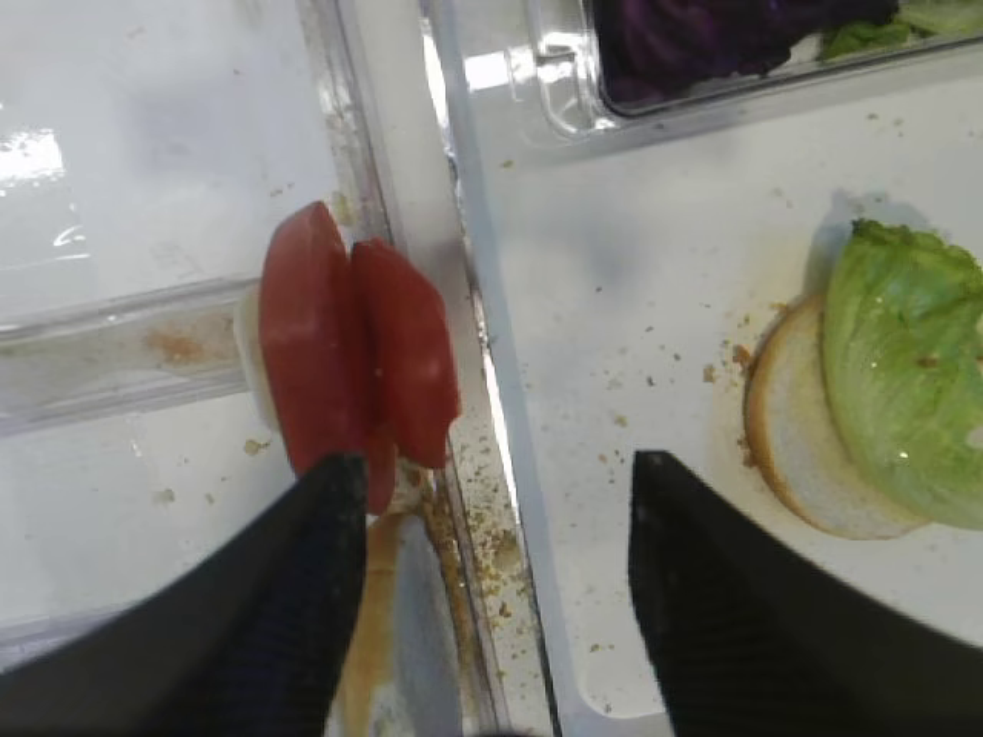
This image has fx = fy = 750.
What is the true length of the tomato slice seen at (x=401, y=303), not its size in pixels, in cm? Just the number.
5.6
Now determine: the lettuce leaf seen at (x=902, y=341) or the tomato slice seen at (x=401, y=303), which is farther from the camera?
lettuce leaf
